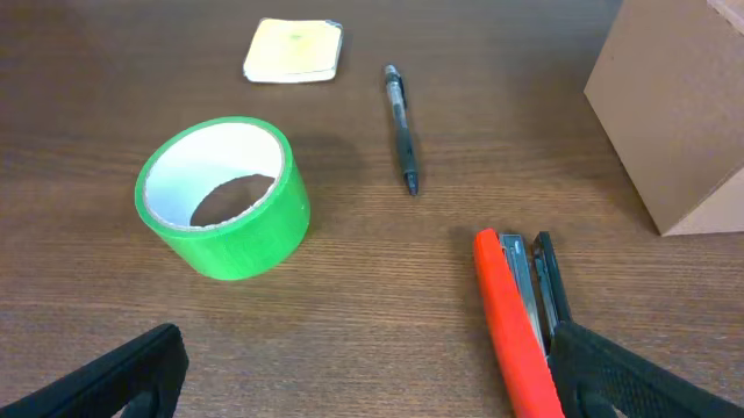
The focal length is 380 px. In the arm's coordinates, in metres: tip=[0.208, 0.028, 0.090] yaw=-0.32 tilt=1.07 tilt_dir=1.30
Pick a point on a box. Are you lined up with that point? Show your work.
Box: at (665, 87)
Going straight down, the gripper lands at: (388, 406)
Error right in the picture ≈ 0.161 m
Error up in the picture ≈ 0.150 m
Picture right, in the arm's axes = (cos(yaw), sin(yaw)) = (cos(-0.32), sin(-0.32)) = (0.949, -0.315)
Picture up, in the arm's axes = (-sin(yaw), cos(yaw)) = (0.315, 0.949)
Move = error right * picture right + error up * picture up = 0.161 * (0.949, -0.315) + 0.150 * (0.315, 0.949) = (0.200, 0.092) m
New position = tip + move = (0.208, 0.028) + (0.200, 0.092) = (0.408, 0.120) m
Distance to move = sqrt(0.200^2 + 0.092^2) = 0.220 m
Lined up (within 0.02 m)? 0.220 >= 0.02, so no
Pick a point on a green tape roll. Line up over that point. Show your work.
Green tape roll: at (234, 146)
Going straight down, the gripper lands at: (388, 406)
Error right in the picture ≈ -0.097 m
Error up in the picture ≈ 0.147 m
Picture right, in the arm's axes = (cos(yaw), sin(yaw)) = (cos(-0.32), sin(-0.32)) = (0.949, -0.315)
Picture up, in the arm's axes = (-sin(yaw), cos(yaw)) = (0.315, 0.949)
Move = error right * picture right + error up * picture up = -0.097 * (0.949, -0.315) + 0.147 * (0.315, 0.949) = (-0.046, 0.170) m
New position = tip + move = (0.208, 0.028) + (-0.046, 0.170) = (0.162, 0.198) m
Distance to move = sqrt((-0.046)^2 + 0.170^2) = 0.176 m
Lined up already (within 0.02 m)? 0.176 >= 0.02, so no
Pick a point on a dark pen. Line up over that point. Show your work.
Dark pen: at (393, 81)
Going straight down, the gripper lands at: (388, 406)
Error right in the picture ≈ 0.008 m
Error up in the picture ≈ 0.240 m
Picture right, in the arm's axes = (cos(yaw), sin(yaw)) = (cos(-0.32), sin(-0.32)) = (0.949, -0.315)
Picture up, in the arm's axes = (-sin(yaw), cos(yaw)) = (0.315, 0.949)
Move = error right * picture right + error up * picture up = 0.008 * (0.949, -0.315) + 0.240 * (0.315, 0.949) = (0.083, 0.225) m
New position = tip + move = (0.208, 0.028) + (0.083, 0.225) = (0.291, 0.253) m
Distance to move = sqrt(0.083^2 + 0.225^2) = 0.240 m
Lined up already (within 0.02 m)? 0.240 >= 0.02, so no
